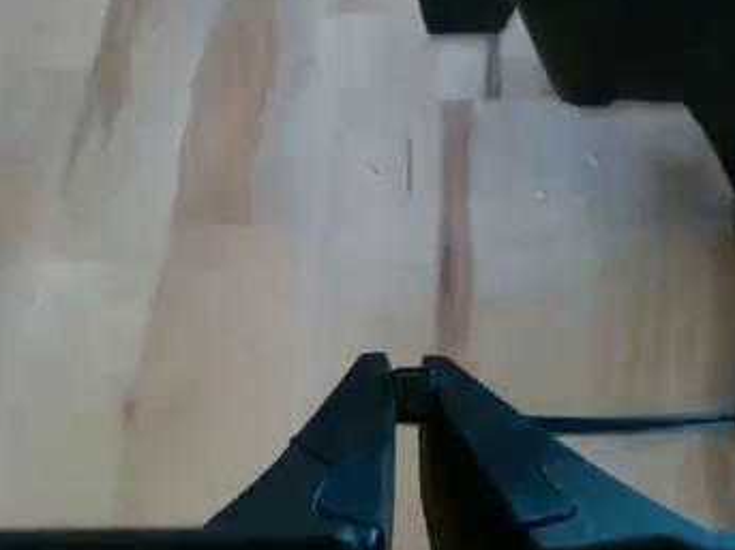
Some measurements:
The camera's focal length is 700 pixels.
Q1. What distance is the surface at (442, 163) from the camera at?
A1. 8.8in

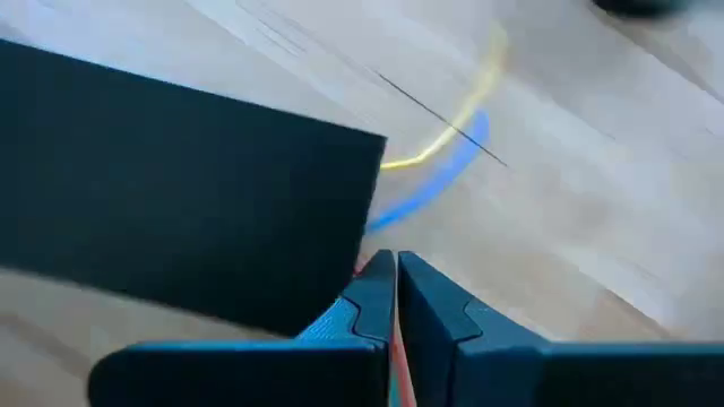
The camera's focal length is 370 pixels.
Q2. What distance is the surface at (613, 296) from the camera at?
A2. 5.2in

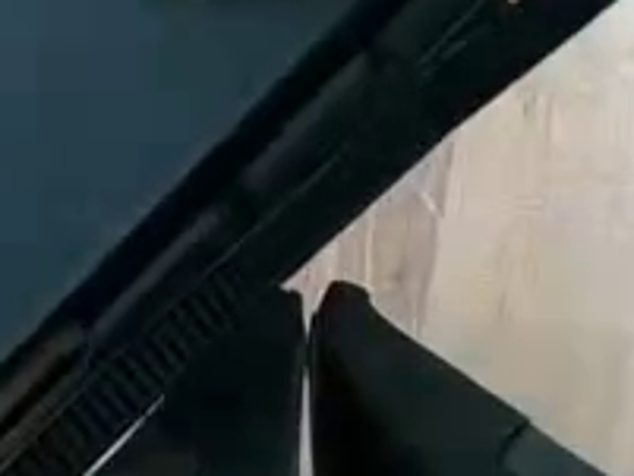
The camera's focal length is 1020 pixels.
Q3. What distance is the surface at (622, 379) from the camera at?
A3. 5.8in

